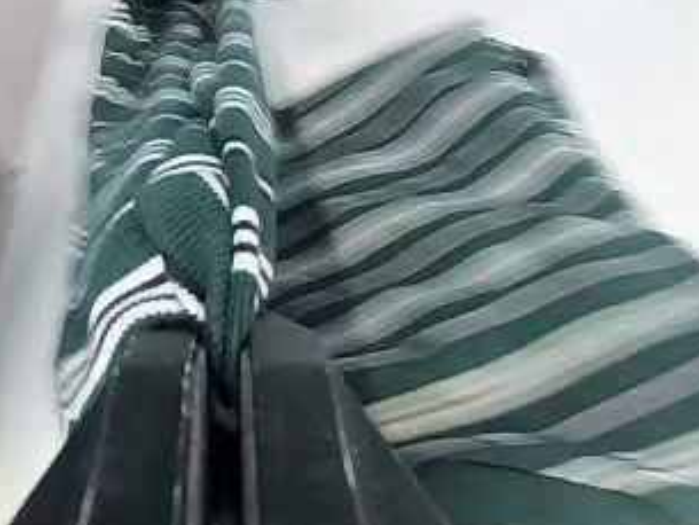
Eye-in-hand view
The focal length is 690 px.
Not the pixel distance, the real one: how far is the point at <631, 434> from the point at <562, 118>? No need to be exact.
They're about 15 centimeters apart.
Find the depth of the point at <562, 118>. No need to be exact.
Approximately 29 centimeters.
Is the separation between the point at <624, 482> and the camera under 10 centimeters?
no
